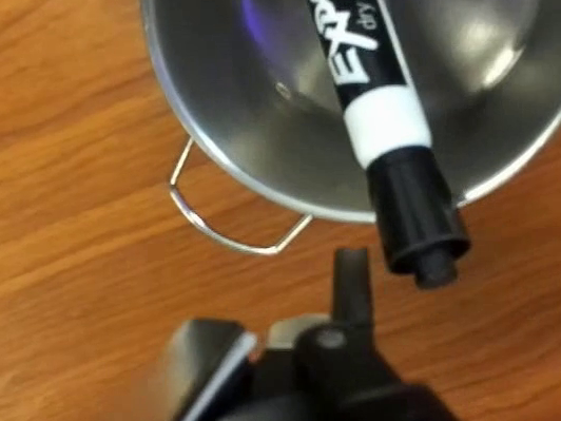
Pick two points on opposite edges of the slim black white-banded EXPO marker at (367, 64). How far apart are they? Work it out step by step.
Real size ≈ 1.7 cm
Edge pixels: (331, 76), (402, 53)
Size in pixels = √((402 − 331)² + (76 − 53)²) = 75 px
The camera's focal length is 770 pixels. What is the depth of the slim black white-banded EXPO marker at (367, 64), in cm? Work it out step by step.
Depth = focal length × real size ÷ size in pixels = 770 × 1.7 ÷ 75 = 17.5 cm
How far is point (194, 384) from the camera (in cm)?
10.6
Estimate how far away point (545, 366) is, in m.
0.270
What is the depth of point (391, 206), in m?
0.171
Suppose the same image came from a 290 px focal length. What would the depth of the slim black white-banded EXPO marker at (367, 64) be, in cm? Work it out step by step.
Depth = focal length × real size ÷ size in pixels = 290 × 1.7 ÷ 75 = 6.6 cm
